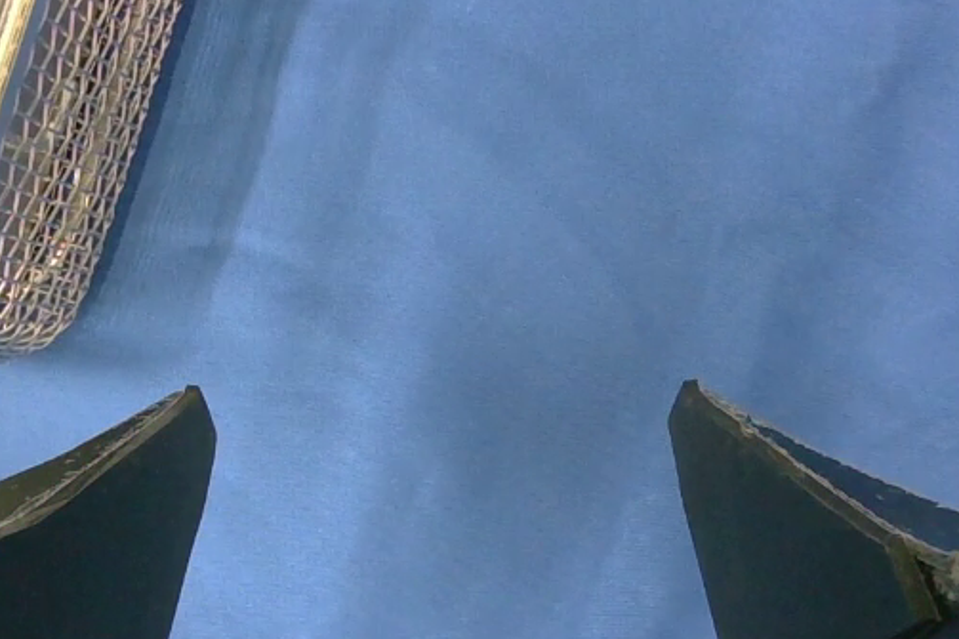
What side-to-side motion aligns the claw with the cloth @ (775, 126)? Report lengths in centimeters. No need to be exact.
Right by 8 cm.

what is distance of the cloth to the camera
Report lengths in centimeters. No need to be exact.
Approx. 21 cm.

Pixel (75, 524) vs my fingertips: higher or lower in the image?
Lower.

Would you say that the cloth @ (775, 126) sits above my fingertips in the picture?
Yes.

